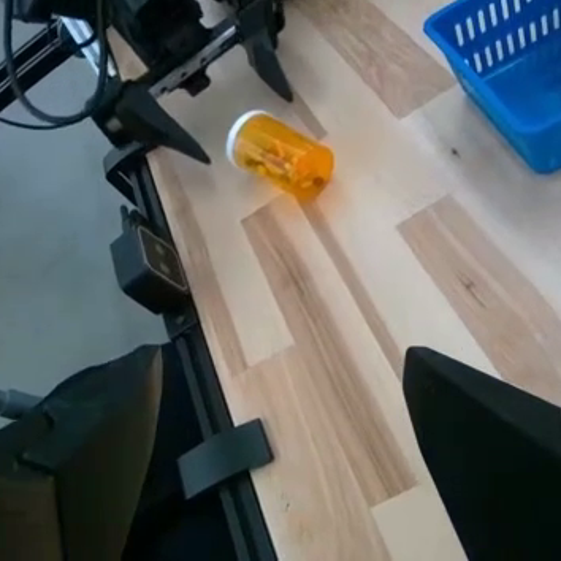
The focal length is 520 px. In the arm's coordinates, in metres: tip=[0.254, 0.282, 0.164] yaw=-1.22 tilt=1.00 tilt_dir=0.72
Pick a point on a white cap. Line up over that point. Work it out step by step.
White cap: at (232, 138)
Going straight down, the gripper lands at: (444, 489)
Gap right in the picture ≈ -0.091 m
Gap up in the picture ≈ 0.235 m
Picture right, in the arm's axes = (cos(yaw), sin(yaw)) = (cos(-1.22), sin(-1.22)) = (0.344, -0.939)
Picture up, in the arm's axes = (-sin(yaw), cos(yaw)) = (0.939, 0.344)
Move = gap right * picture right + gap up * picture up = -0.091 * (0.344, -0.939) + 0.235 * (0.939, 0.344) = (0.189, 0.166) m
Target = tip + move = (0.254, 0.282) + (0.189, 0.166) = (0.443, 0.448) m
Length of the move = sqrt(0.189^2 + 0.166^2) = 0.252 m
Lined up before the move (within 0.02 m)? 0.252 >= 0.02, so no
